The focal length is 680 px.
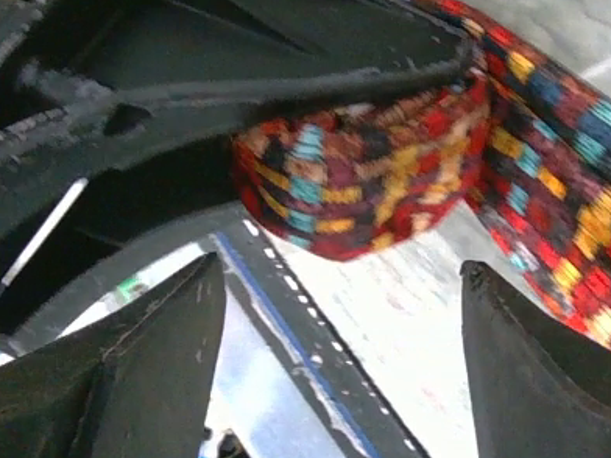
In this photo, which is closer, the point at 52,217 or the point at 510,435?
the point at 510,435

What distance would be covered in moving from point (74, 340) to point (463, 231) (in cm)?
13.3

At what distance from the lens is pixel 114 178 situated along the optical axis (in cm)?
18.0

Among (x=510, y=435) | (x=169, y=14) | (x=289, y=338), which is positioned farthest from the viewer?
(x=289, y=338)

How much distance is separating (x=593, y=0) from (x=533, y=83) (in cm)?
2.3

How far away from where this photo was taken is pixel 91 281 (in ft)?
0.572

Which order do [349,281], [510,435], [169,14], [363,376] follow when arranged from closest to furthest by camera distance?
[510,435] < [169,14] < [349,281] < [363,376]

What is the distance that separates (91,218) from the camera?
176 mm

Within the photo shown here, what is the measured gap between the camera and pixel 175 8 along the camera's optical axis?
0.152 meters

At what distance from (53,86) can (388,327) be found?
0.196 m

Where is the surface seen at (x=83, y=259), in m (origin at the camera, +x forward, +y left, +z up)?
(0.172, 0.054, -0.007)

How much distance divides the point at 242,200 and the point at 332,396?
0.835 ft

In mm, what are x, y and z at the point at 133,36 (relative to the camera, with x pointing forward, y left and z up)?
(147, 37, 42)

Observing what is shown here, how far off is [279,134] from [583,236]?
7.3 centimetres

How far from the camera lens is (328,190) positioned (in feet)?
0.496

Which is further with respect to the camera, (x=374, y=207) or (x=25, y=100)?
(x=374, y=207)

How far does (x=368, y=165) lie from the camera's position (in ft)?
0.483

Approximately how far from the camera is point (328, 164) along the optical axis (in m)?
0.147

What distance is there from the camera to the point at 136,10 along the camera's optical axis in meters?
0.151

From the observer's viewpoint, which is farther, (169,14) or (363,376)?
(363,376)

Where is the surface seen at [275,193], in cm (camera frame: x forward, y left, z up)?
(15.9, 0.7, 0.8)

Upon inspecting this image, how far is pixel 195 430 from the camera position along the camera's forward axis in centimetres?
12.7
